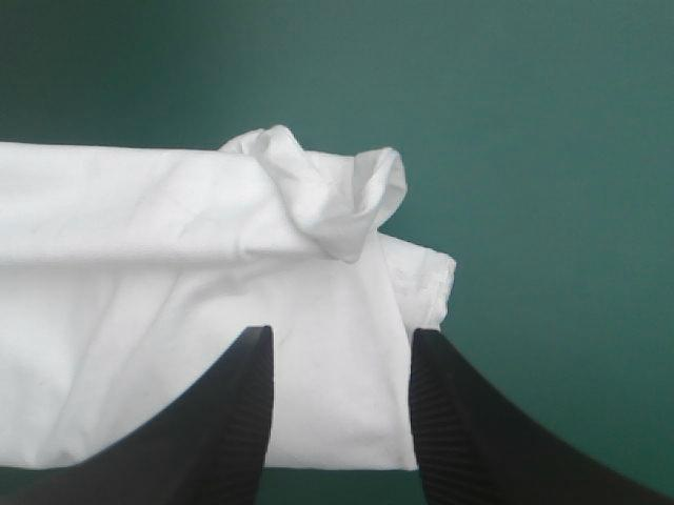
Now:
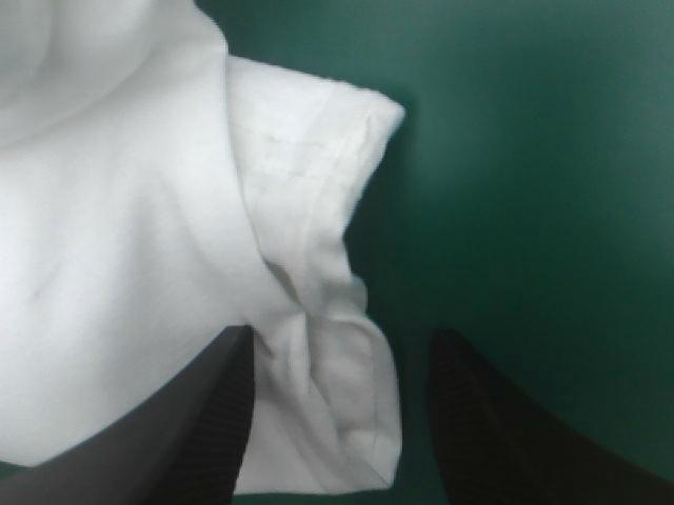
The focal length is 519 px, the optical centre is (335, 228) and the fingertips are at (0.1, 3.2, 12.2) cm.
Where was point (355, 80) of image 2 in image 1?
[435, 248]
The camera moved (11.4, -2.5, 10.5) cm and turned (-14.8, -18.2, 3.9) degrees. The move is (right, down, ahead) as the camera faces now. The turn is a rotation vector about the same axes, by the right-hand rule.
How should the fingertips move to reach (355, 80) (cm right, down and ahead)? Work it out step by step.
In image 1: (435, 248)
Lens distortion: small
Without the rotation = (435, 248) rotated by (14.8, 18.2, -3.9) degrees = (627, 90)
Parallax in x = 627 - 355 = 272 px
Pixels from centre = 627 - 335 = 292 px
Depth = (focal length * move right - pixels from centre * move ahead) / parallax = (519 * 11.4 - 292 * 10.5) / 272 = (5916.6 - 3066) / 272 = 2850.6 / 272 = 10.5 cm
Right of the camera = (x - centre x) * depth / focal length = (355 - 335) * 10.5 / 519 = 0.4 cm
Down from the camera = (y - centre y) * depth / focal length = (80 - 228) * 10.5 / 519 = -3.0 cm
Offset = (right, down, depth) - fingertips = (0.4, -3.0, 10.5) - (0.1, 3.2, 12.2) = (0.3, -6.2, -1.7) cm
Is that point where the fingertips would close? no
